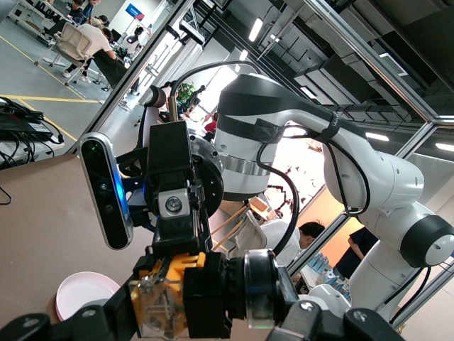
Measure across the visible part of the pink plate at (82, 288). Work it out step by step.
Actual size ≈ 15.4 cm
Opposite edges: (56, 303), (108, 277)
Size in the image = √((108 - 56)² + (303 - 277)²) = 58 px
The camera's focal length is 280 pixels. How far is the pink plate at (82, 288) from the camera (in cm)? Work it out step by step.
Distance from the camera = focal length × actual size / size in the image = 280 × 15.4 / 58 = 74.3 cm
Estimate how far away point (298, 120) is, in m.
0.370
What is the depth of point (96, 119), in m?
1.237
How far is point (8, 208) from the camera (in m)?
0.755
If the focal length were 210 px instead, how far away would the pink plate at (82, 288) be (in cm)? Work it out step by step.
Distance from the camera = focal length × actual size / size in the image = 210 × 15.4 / 58 = 55.8 cm
